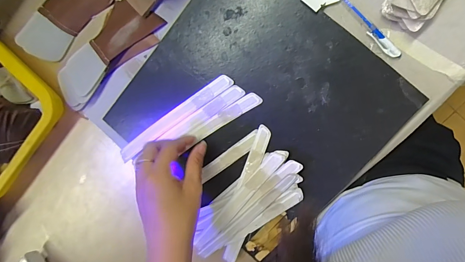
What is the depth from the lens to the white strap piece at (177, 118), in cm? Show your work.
Edge pixels: (122, 156), (229, 77)
Real span across the line of sight: about 18.0 cm
Span in pixels = sqrt((229 - 122)^2 + (156 - 77)^2) = 133 px
Focal length: about 270 px
Depth = focal length * real span / span in pixels = 270 * 18.0 / 133 = 36.5 cm
